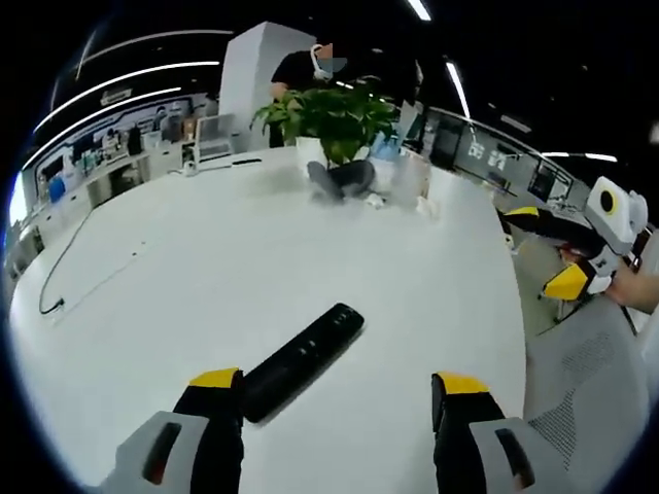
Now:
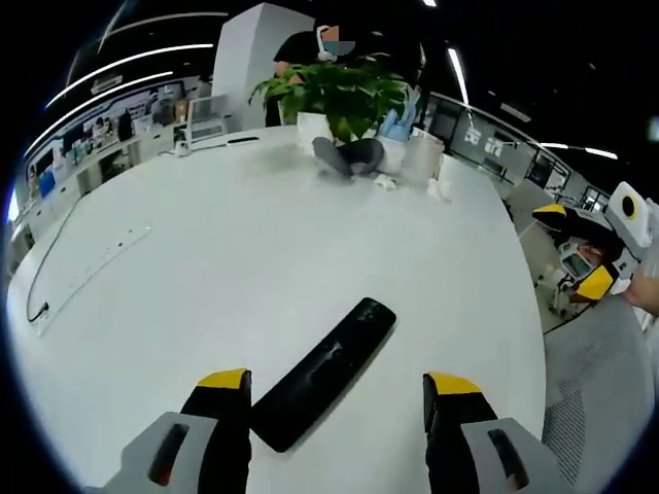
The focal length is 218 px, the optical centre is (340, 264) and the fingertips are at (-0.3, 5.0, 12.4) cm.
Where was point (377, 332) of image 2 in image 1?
[345, 333]
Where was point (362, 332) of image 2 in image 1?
[332, 333]
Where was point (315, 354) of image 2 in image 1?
[290, 347]
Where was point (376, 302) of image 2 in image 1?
[347, 307]
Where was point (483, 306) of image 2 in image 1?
[459, 313]
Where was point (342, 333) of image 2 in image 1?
[313, 333]
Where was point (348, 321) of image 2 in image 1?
[320, 323]
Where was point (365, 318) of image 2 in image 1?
[336, 321]
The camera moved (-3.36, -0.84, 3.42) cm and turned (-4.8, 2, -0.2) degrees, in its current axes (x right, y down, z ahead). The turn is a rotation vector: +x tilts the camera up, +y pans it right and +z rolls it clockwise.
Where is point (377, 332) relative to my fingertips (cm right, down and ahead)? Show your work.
In image 1: (345, 333)
Lens distortion: small
Without the rotation = (345, 333) rotated by (4.8, -2, 0.2) degrees = (337, 313)
Disparity in x = 337 − 377 = -40 px
Pixels from centre = 337 − 340 = -3 px
Depth = (focal length × move right − pixels from centre × move ahead) / disparity = (218 × (-3.36) − (-3) × 3.42) / (-40) = (-732.48 − (-10.26)) / (-40) = -722.22 / (-40) = 18.1 cm
Right of the camera ≈ 3.2 cm
Down from the camera ≈ 5.9 cm
From the fingertips = (right, down, depth) − fingertips = (3.2, 5.9, 18.1) − (-0.3, 5.0, 12.4) = (3.5, 0.9, 5.7) cm
Between the fingers? no
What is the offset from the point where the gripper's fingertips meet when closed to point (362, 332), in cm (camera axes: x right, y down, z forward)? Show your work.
In image 1: (332, 333)
Lens distortion: small
Without the rotation = (332, 333) rotated by (4.8, -2, 0.2) degrees = (324, 313)
Disparity in x = 324 − 362 = -38 px
Pixels from centre = 324 − 340 = -16 px
Depth = (focal length × move right − pixels from centre × move ahead) / disparity = (218 × (-3.36) − (-16) × 3.42) / (-38) = (-732.48 − (-54.72)) / (-38) = -677.76 / (-38) = 17.8 cm
Right of the camera ≈ 1.9 cm
Down from the camera ≈ 5.8 cm
From the fingertips = (right, down, depth) − fingertips = (1.9, 5.8, 17.8) − (-0.3, 5.0, 12.4) = (2.2, 0.8, 5.4) cm
Between the fingers? no
